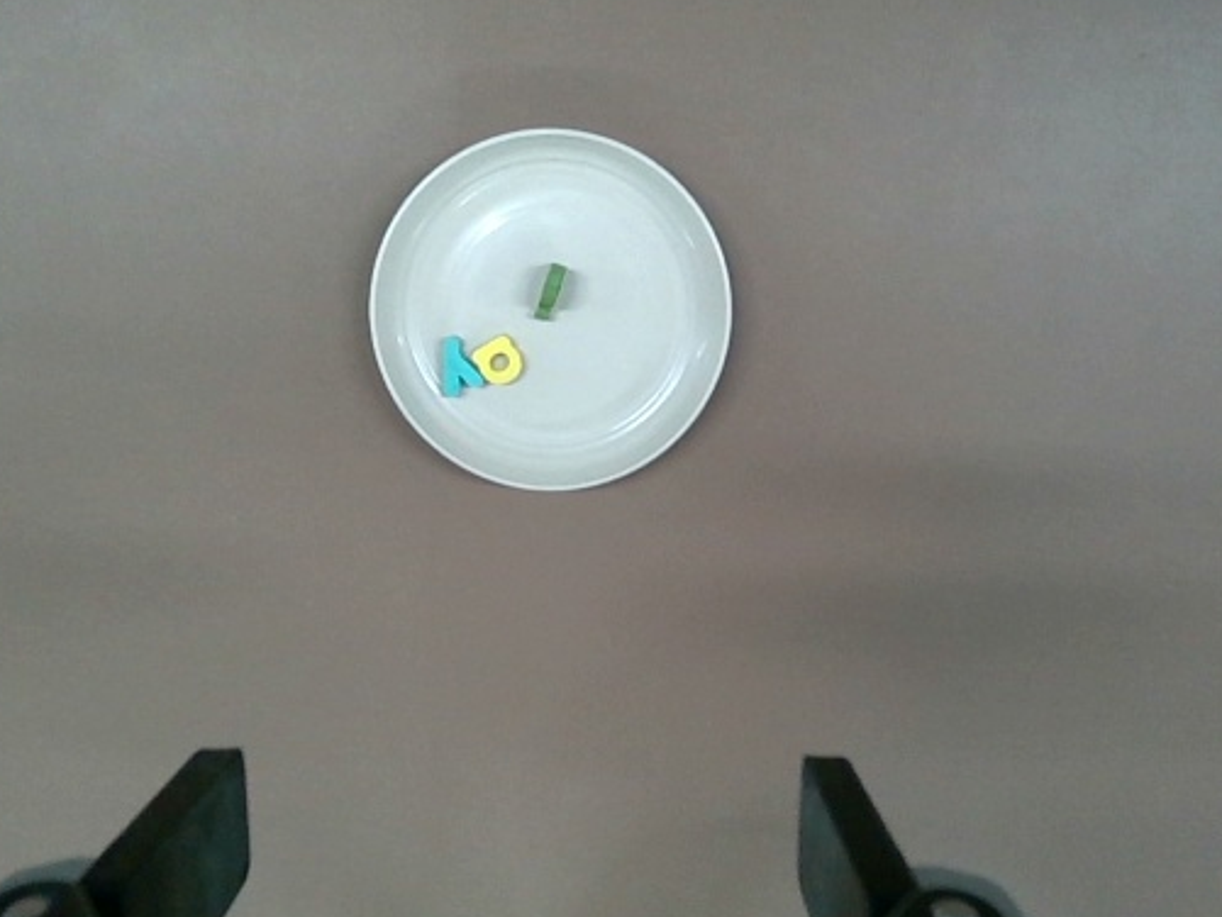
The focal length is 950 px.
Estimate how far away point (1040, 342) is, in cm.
55.1
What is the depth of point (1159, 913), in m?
0.632
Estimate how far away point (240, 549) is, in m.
0.571
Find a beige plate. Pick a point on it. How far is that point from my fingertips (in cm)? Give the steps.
Where the fingertips would meet: at (531, 776), depth ≈ 16.4 cm
Beige plate: at (625, 367), depth ≈ 54.6 cm
Ahead = object depth - fingertip depth = 54.6 - 16.4 = 38.2 cm
Right of the fingertips ≈ 2.9 cm
Down from the fingertips ≈ -9.8 cm
Total distance = √(ahead² + right² + down²) = √(38.2² + 2.9² + (-9.8)²) = 39.5 cm
